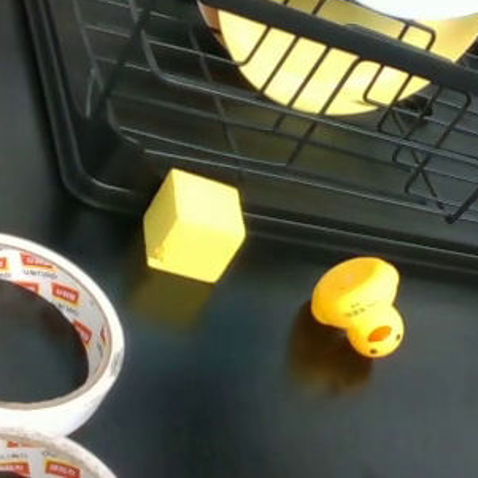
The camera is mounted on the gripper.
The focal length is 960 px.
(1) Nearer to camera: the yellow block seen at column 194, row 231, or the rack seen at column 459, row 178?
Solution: The yellow block
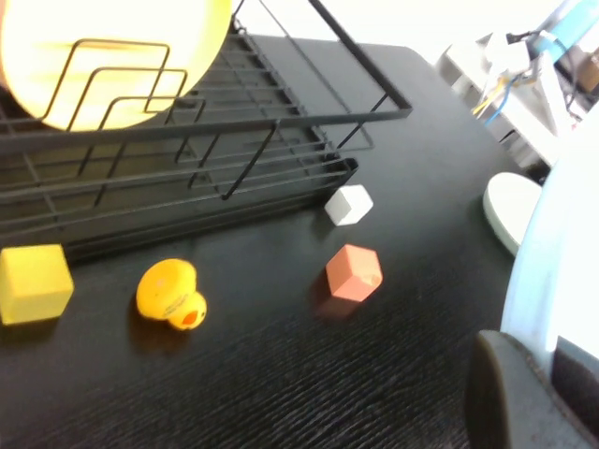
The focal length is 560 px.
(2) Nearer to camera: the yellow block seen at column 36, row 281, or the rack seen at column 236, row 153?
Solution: The yellow block
